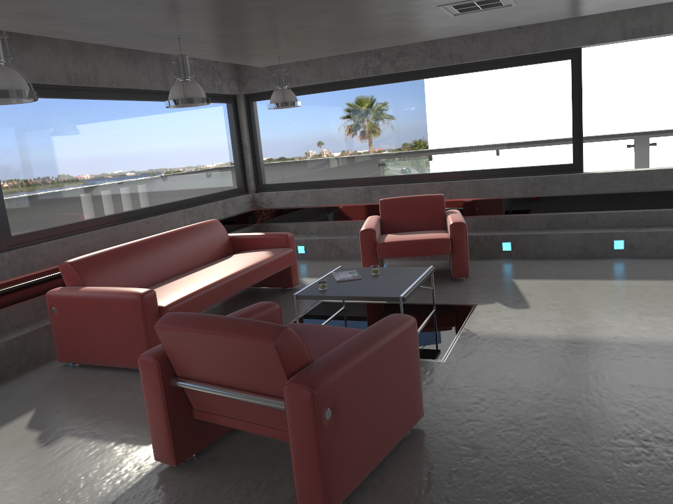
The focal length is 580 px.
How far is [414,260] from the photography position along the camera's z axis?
7677 millimetres

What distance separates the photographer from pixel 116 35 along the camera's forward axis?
4.60 meters

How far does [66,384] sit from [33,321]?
1.11 m

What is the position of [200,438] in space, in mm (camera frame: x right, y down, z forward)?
(-761, 1044, 3253)

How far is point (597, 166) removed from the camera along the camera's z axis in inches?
365

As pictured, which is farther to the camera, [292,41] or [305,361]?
[292,41]

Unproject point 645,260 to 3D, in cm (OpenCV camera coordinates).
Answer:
(348, 9, 657)

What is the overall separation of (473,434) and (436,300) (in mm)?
2658

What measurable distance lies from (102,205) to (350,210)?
11.2 ft

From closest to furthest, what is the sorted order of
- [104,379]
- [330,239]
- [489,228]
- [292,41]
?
[104,379], [292,41], [489,228], [330,239]

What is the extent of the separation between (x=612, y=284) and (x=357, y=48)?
3.70 m

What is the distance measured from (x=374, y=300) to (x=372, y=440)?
1844 millimetres

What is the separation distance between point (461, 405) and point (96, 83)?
16.4ft

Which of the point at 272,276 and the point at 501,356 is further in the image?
the point at 272,276

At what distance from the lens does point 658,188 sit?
685 cm

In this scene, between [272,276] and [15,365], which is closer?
[15,365]

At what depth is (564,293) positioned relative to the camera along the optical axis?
563cm

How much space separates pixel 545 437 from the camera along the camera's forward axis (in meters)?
3.13

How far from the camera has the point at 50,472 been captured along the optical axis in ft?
10.7

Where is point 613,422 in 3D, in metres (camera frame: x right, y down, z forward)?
(1.53, 0.94, 3.22)

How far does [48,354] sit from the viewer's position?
5195 mm

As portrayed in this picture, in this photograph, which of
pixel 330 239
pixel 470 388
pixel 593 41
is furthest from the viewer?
pixel 330 239

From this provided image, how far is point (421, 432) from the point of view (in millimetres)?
3303
